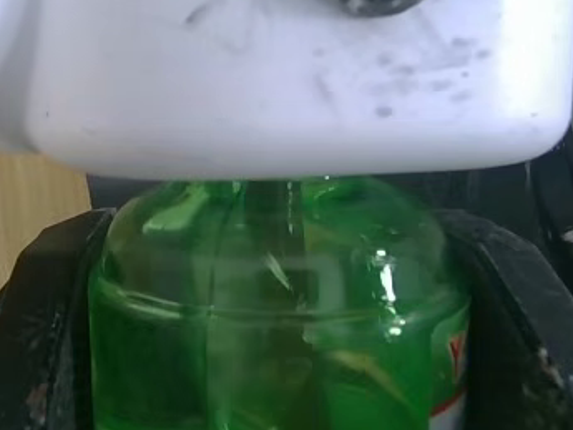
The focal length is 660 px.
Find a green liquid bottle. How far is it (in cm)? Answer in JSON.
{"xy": [276, 371], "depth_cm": 6.2}
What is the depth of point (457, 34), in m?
0.06
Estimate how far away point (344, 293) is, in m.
0.06
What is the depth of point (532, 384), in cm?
6.0
